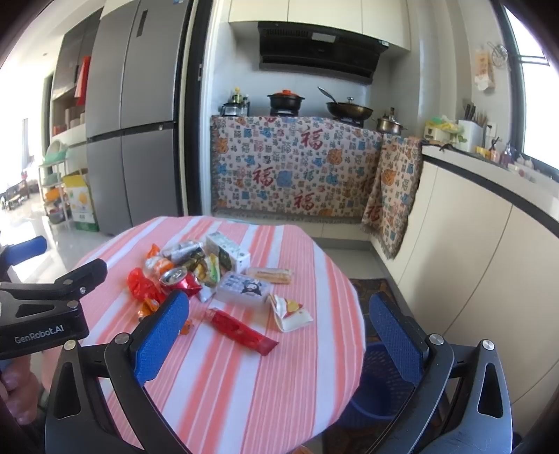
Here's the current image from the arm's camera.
1. Please identify which of the point at x=387, y=197 and the point at x=289, y=327 is nearest the camera.
the point at x=289, y=327
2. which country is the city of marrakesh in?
morocco
3. How big is the depth gap between the point at x=261, y=92 and the red sachet @ x=241, y=330, in cm?
approx. 112.6 cm
4. farther from camera: the point at x=386, y=210 than the point at x=234, y=194? Write 1 for yes and 0 for no.
0
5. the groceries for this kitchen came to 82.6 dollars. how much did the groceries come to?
the groceries came to 82.6 dollars.
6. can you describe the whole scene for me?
it's a kitchen with a striped table in the middle, covered in packaged snacks and small boxes. behind it there's a stove with pots and a pan under a dark range hood, plus a tall grey fridge on the left. black robot gripper parts show at the edges of the view.
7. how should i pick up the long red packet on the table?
grip it gently around the middle so you don't crush what's inside.
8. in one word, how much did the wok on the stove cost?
unknown
